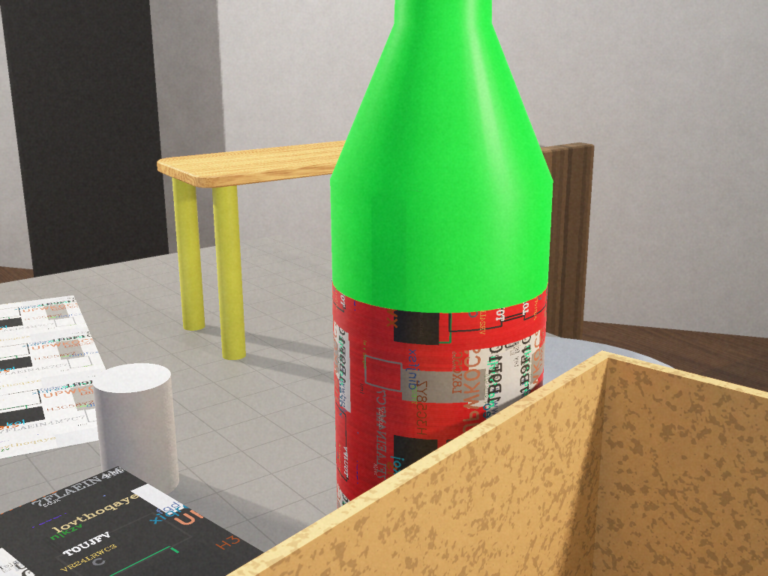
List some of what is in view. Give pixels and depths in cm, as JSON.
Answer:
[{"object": "cylinder", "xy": [137, 423], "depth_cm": 45.5}]

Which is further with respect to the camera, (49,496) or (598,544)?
(49,496)

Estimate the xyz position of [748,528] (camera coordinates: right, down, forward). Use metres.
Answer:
(0.125, 0.082, 0.313)

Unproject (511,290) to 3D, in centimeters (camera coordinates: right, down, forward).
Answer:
(4.1, 0.1, 29.3)

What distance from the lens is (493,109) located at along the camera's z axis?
0.935 feet

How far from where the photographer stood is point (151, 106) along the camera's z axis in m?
3.243

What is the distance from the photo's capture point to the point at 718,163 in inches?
126.68

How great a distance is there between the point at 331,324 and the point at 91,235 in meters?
2.693

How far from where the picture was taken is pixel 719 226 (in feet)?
10.752

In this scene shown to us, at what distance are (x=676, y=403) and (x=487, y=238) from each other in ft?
0.316

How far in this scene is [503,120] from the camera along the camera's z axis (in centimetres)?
28.7

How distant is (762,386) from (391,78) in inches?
114.87

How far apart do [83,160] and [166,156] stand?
2.442 ft

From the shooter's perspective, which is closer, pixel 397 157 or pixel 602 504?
pixel 397 157

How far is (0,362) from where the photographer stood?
65.1 centimetres

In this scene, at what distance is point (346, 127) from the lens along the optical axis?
3591mm

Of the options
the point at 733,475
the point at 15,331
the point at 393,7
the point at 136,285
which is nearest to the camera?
the point at 733,475

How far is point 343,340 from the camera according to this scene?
313 millimetres
